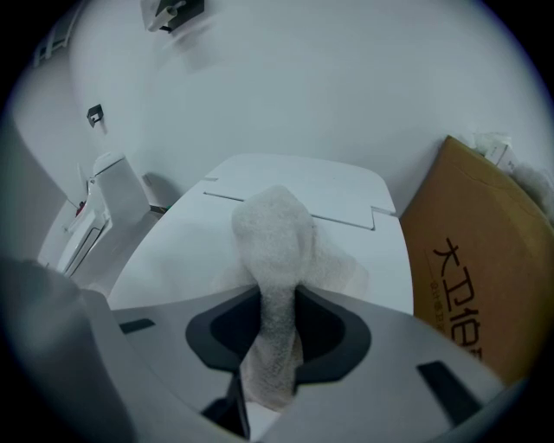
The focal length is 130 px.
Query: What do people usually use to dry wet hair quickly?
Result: A hair dryer
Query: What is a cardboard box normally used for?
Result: It is normally used for packing, storing or shipping things.
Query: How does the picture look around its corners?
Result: The corners are dark because of the wide, rounded lens view.
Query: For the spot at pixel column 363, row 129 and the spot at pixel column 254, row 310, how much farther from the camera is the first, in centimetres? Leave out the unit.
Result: 18.5
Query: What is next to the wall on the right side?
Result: A brown cardboard box with dark writing stands next to the wall.
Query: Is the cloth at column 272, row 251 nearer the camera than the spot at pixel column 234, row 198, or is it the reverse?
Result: cloth at column 272, row 251
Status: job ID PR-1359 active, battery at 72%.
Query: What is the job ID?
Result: PR-1359
